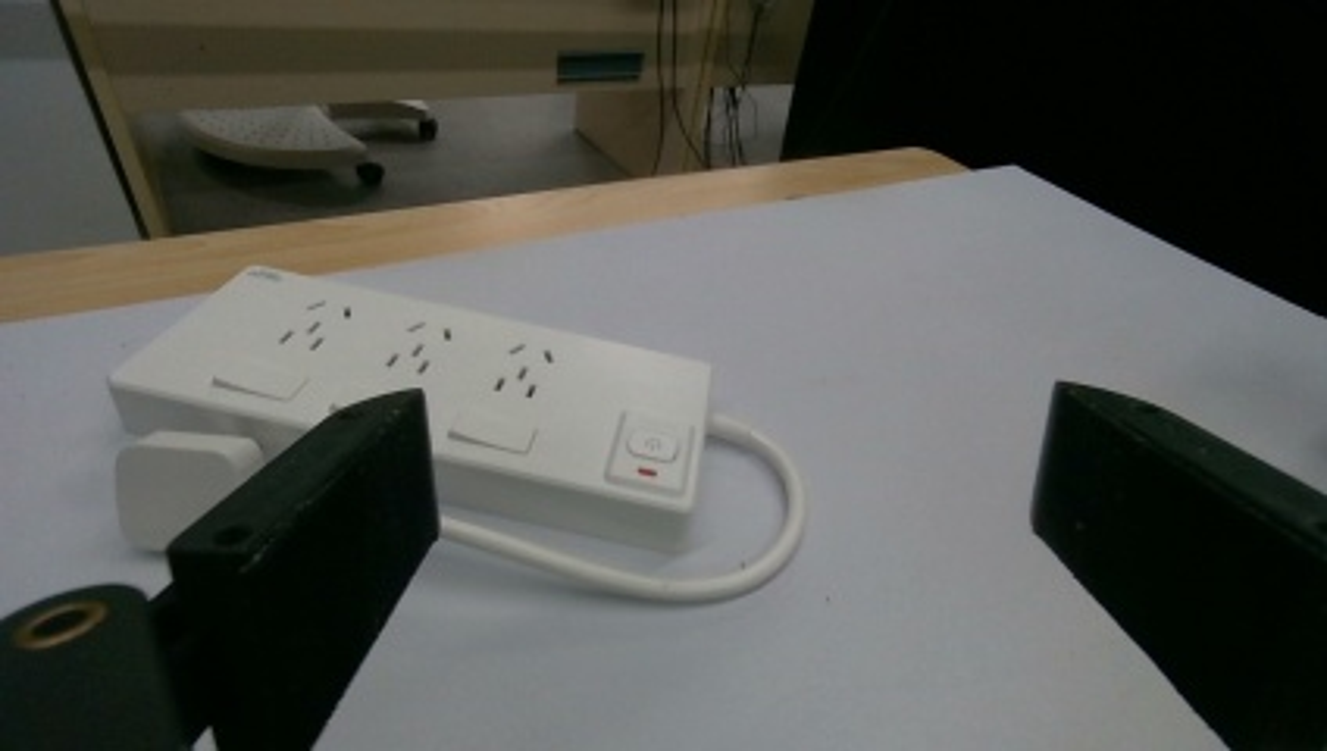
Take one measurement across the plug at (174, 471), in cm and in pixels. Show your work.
True size ~ 3.7 cm
Opposite edges: (120, 518), (218, 435)
Apparent size = sqrt((218 - 120)**2 + (518 - 435)**2) = 128 px
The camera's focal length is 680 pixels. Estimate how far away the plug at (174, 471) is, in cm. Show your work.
Depth = focal length * true size / apparent size = 680 * 3.7 / 128 = 19.7 cm
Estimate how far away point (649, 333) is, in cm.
35.3
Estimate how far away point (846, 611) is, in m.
0.243
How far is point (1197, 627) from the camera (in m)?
0.072
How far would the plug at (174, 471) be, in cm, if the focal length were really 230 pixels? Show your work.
Depth = focal length * true size / apparent size = 230 * 3.7 / 128 = 6.6 cm
